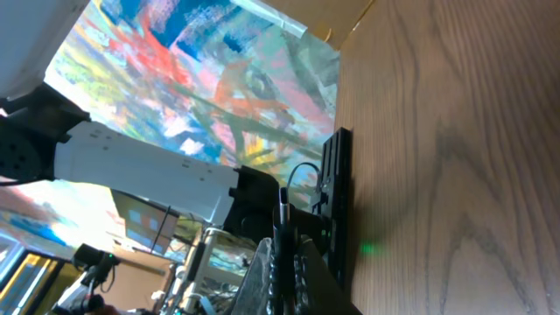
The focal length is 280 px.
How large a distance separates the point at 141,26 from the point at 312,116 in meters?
0.620

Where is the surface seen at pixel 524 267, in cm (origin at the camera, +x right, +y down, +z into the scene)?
(16.6, 7.5, 18.9)

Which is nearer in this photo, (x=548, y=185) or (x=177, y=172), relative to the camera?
(x=548, y=185)

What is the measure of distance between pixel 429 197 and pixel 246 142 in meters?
0.978

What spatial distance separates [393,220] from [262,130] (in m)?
0.858

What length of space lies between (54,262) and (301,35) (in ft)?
13.491

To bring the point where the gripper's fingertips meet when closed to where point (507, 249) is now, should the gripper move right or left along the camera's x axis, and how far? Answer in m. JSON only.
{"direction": "right", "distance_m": 0.166}

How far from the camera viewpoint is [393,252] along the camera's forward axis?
30.3cm

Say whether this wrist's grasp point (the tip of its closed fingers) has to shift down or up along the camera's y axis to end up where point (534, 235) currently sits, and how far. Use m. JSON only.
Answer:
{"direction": "down", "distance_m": 0.019}

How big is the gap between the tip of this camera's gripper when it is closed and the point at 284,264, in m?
0.018

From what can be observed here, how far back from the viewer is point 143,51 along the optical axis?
932 mm

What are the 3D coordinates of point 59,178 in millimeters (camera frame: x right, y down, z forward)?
(-234, 25, 303)

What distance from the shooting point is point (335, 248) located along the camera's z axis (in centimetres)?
37.8

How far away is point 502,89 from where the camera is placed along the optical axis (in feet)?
0.843

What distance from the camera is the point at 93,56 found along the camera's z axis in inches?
39.12

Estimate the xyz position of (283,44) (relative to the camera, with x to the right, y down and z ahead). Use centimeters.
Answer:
(1.9, -32.2, 81.7)

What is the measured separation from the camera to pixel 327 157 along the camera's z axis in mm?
507

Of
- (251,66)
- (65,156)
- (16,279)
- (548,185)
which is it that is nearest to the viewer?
(548,185)

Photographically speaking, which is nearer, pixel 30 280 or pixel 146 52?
pixel 146 52

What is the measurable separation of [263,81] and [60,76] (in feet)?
2.720

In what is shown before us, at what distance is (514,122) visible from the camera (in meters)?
0.234

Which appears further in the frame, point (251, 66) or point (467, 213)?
point (251, 66)

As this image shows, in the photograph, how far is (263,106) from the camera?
1029 millimetres

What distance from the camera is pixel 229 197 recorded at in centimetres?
33.9

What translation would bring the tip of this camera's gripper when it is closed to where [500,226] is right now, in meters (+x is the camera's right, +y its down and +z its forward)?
(0.169, 0.018, 0.118)

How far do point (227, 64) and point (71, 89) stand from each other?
73.1cm

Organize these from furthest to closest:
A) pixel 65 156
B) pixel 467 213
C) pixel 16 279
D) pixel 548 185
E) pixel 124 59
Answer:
pixel 16 279 → pixel 124 59 → pixel 65 156 → pixel 467 213 → pixel 548 185
